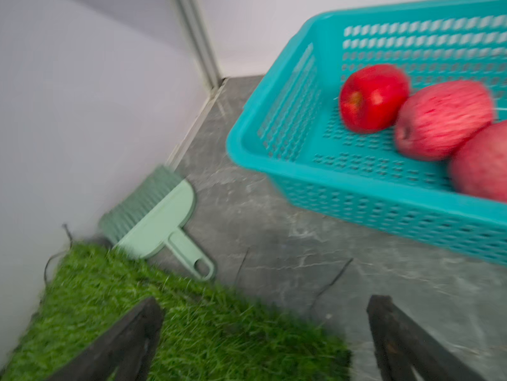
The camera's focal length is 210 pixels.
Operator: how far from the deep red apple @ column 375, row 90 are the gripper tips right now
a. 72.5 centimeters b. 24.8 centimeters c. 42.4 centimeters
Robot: b
